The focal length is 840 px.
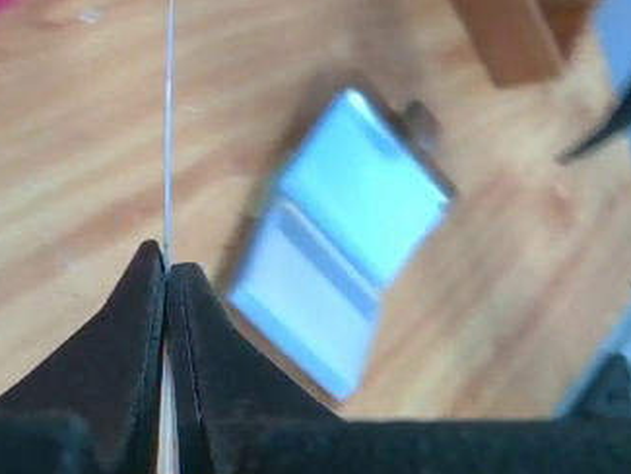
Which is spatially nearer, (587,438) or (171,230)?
(587,438)

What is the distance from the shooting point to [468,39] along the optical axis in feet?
1.945

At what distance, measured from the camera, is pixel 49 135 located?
0.327 m

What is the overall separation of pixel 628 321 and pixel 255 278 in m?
0.451

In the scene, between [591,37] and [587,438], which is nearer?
[587,438]

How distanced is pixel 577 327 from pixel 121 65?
0.444m

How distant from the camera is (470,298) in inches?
22.11

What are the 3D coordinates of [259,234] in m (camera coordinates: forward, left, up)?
(0.402, 0.028, 0.002)

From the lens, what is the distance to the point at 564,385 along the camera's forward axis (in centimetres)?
65.0

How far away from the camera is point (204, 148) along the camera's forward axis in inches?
15.49

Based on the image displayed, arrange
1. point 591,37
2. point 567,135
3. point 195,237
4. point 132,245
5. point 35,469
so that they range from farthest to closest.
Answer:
point 591,37 > point 567,135 > point 195,237 > point 132,245 > point 35,469

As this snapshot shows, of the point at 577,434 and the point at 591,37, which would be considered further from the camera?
the point at 591,37

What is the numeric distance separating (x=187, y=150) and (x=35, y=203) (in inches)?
3.40

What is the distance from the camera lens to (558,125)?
26.89 inches

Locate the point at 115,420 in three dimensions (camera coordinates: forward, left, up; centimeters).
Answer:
(7.6, 1.8, -1.7)

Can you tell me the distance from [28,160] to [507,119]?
39.5 cm

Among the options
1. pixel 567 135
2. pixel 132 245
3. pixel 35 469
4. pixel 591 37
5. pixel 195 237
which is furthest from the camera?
pixel 591 37

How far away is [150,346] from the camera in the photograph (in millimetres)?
98

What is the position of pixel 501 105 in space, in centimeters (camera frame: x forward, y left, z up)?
(61.7, -12.9, 9.4)

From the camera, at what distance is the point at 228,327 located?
10.7 centimetres

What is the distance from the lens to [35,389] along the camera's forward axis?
0.083 m

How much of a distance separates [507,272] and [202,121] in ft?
0.936

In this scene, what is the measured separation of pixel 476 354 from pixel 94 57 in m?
0.325
